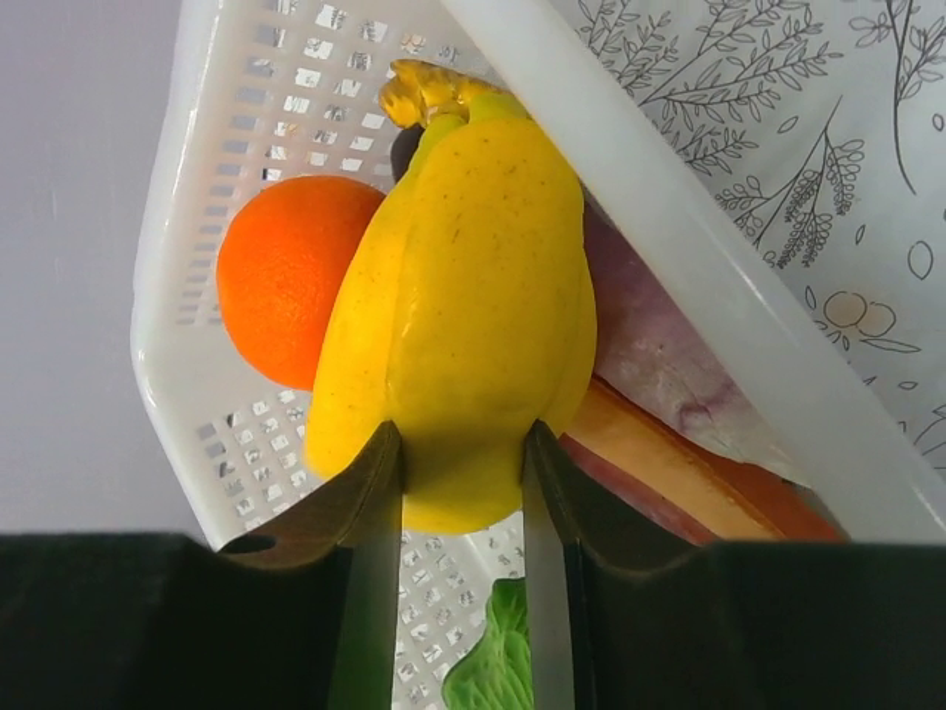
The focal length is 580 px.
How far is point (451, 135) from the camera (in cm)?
12.6
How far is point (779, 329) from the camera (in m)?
0.08
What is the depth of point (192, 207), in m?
0.20
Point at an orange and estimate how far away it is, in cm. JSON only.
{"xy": [290, 243], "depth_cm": 17.0}
